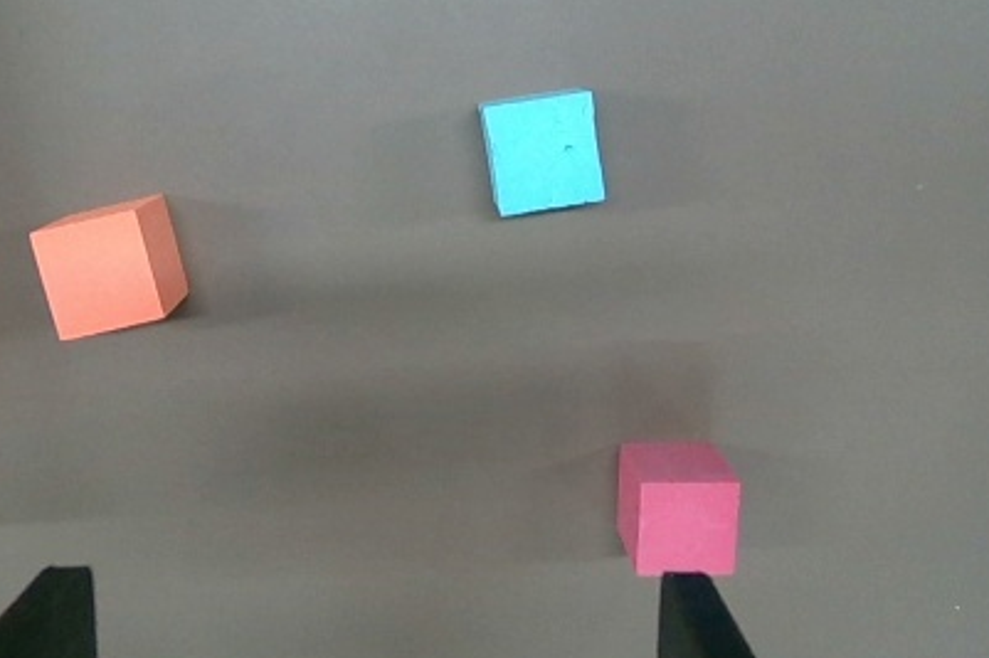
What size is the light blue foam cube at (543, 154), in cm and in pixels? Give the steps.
Physical size ≈ 5.9 cm
Edges: (535, 97), (551, 207)
Size in the image = sqrt((551 - 535)^2 + (207 - 97)^2) = 111 px
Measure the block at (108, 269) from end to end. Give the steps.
Physical size ≈ 7.5 cm
Edges: (44, 285), (178, 252)
Size in the image = sqrt((178 - 44)^2 + (285 - 252)^2) = 138 px
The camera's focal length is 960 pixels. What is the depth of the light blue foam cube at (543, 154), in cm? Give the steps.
Depth = focal length * physical size / size in the image = 960 * 5.9 / 111 = 51.0 cm
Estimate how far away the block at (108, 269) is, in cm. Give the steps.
Depth = focal length * physical size / size in the image = 960 * 7.5 / 138 = 52.2 cm
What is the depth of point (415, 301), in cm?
58.6
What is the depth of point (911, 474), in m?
0.610
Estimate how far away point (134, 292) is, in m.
0.520
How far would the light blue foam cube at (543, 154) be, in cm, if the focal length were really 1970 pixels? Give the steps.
Depth = focal length * physical size / size in the image = 1970 * 5.9 / 111 = 104.7 cm
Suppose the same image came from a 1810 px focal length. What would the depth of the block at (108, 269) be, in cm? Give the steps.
Depth = focal length * physical size / size in the image = 1810 * 7.5 / 138 = 98.4 cm
